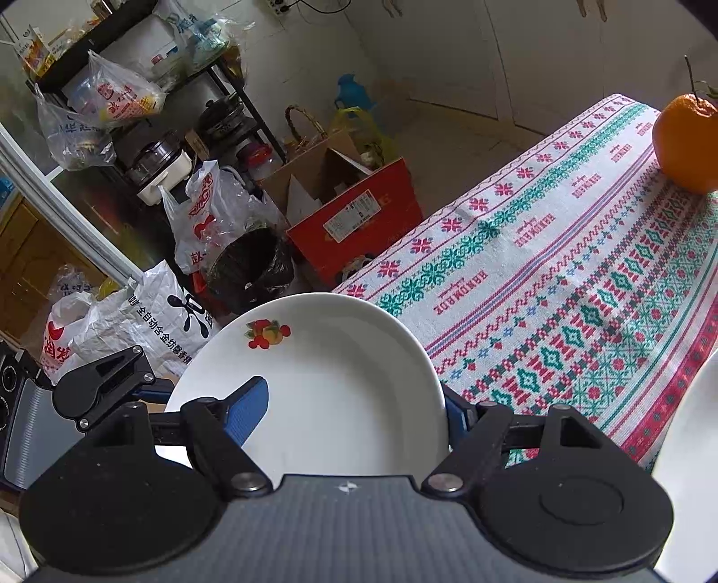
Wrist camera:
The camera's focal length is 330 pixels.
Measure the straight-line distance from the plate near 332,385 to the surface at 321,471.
4.2 cm

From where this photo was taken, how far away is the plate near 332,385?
15.7 cm

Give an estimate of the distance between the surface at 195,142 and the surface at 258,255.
59.7 cm

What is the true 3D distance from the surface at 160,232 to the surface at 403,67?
128.2 cm

